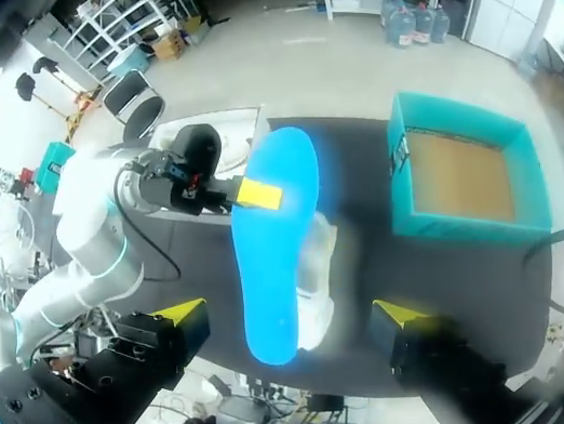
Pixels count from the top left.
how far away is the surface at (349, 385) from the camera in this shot 394 millimeters
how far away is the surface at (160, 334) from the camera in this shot 64 millimeters
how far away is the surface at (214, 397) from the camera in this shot 1151 millimeters
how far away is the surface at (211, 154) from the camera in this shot 280 millimeters
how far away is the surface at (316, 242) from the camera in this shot 427 millimeters
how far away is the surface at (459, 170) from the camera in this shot 454 millimeters
